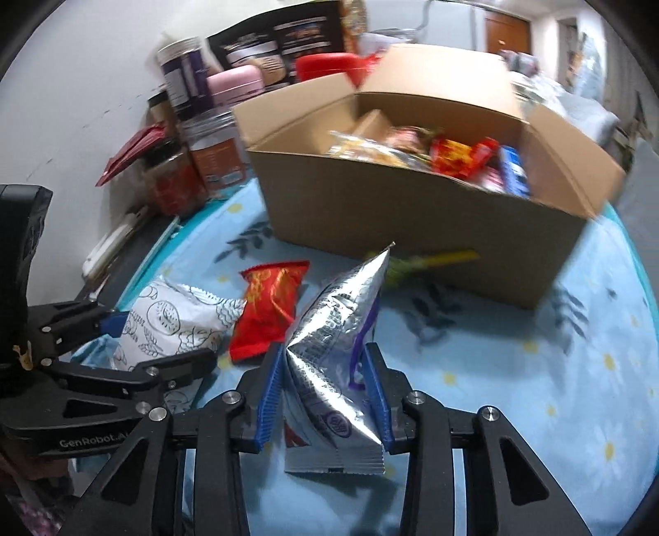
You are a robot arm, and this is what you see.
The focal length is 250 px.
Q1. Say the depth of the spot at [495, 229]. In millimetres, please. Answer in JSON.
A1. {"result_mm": 114}

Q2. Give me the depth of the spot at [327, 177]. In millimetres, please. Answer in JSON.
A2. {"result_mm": 142}

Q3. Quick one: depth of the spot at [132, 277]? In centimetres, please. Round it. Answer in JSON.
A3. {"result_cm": 22}

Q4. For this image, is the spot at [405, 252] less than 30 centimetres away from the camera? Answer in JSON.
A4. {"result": true}

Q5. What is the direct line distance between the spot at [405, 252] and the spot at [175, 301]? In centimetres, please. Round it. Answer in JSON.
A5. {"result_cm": 15}

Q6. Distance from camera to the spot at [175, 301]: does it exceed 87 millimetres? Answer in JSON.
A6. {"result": true}

